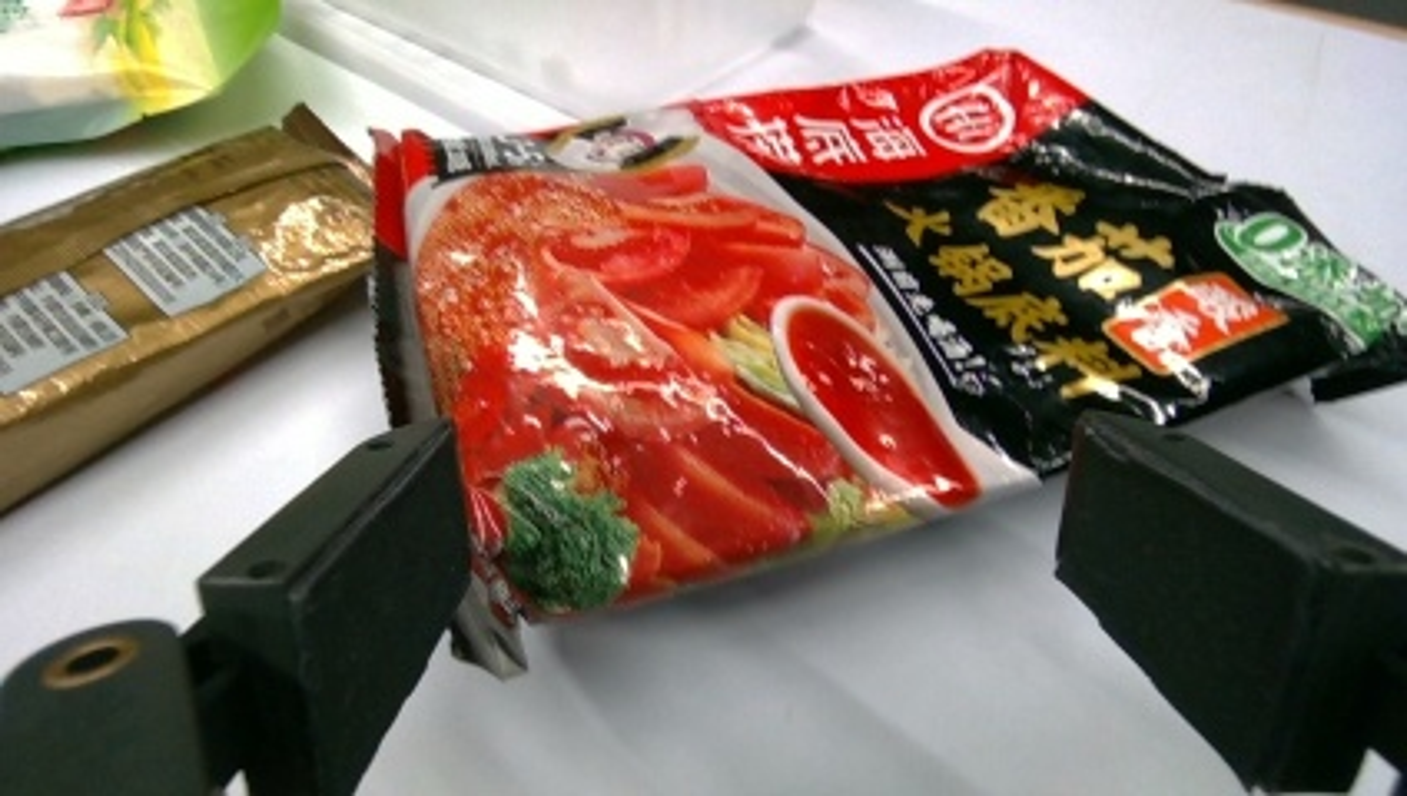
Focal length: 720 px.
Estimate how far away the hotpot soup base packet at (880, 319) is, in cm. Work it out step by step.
Physical span ~ 20.1 cm
Endpoints: (388, 386), (1345, 256)
Span in the image = sqrt((1345 - 388)**2 + (386 - 256)**2) = 966 px
Depth = focal length * physical span / span in the image = 720 * 20.1 / 966 = 15.0 cm
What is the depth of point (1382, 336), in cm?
14.4
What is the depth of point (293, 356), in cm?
18.3
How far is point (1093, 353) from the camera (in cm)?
14.6
